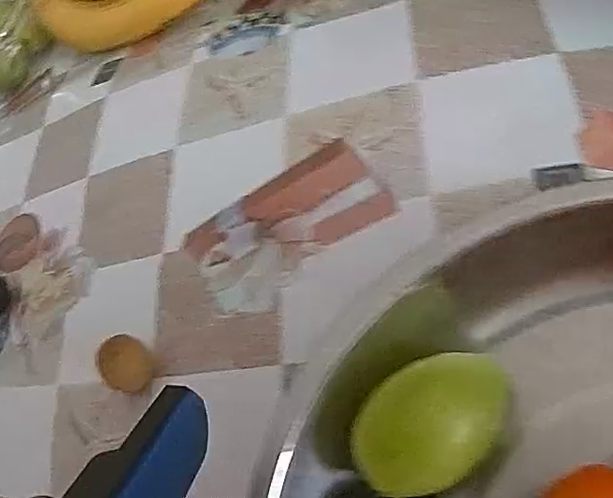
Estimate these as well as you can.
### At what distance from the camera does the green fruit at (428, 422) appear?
Its depth is about 6 inches.

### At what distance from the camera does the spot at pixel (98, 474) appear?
Its depth is about 3 inches.

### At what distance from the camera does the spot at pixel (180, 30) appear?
Its depth is about 14 inches.

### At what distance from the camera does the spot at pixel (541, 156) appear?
Its depth is about 8 inches.

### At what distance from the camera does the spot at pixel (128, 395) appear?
Its depth is about 10 inches.

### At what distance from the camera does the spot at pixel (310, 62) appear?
Its depth is about 11 inches.

